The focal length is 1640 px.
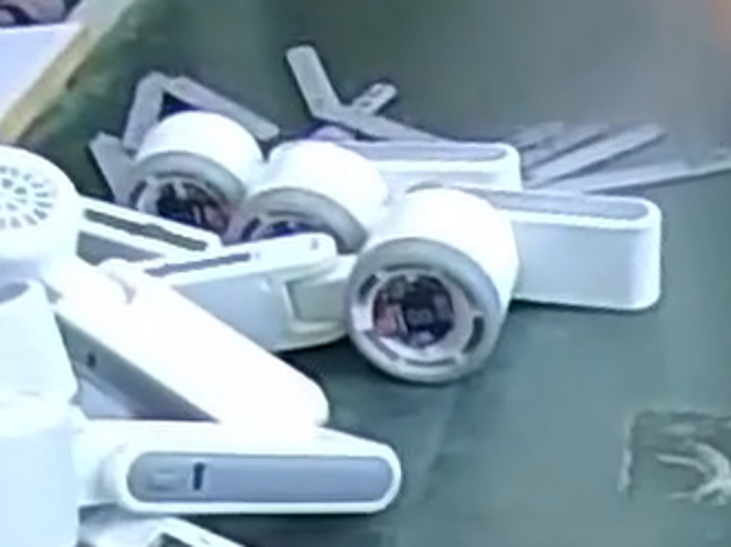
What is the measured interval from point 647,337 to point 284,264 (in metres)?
0.139

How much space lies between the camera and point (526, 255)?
2.083 ft

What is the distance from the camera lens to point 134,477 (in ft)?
1.585

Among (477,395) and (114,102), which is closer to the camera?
(477,395)

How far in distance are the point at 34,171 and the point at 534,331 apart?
0.645 ft

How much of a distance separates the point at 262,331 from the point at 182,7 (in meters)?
0.391

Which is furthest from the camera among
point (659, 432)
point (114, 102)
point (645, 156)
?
point (114, 102)

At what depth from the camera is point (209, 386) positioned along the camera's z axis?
57.2cm

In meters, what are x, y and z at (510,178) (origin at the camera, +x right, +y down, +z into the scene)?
(0.059, -0.038, 0.667)

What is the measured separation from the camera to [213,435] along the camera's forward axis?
1.771 feet

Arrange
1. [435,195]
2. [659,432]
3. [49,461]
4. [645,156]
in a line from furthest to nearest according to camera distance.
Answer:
[645,156], [435,195], [659,432], [49,461]

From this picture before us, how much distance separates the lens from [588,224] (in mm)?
625

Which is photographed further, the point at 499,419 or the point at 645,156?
the point at 645,156

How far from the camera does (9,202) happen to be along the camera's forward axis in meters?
0.595

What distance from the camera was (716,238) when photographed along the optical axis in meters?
0.677

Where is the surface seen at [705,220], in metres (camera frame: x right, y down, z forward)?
(0.142, -0.022, 0.687)

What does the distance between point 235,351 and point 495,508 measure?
11.2 centimetres

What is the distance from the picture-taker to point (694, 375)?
59.0cm

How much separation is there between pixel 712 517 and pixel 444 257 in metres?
0.132

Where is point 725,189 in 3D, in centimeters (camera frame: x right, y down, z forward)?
(15.4, -3.6, 70.4)

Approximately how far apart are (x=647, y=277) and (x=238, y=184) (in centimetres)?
17.0

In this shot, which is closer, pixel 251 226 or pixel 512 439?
pixel 512 439

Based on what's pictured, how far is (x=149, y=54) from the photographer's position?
3.081 ft
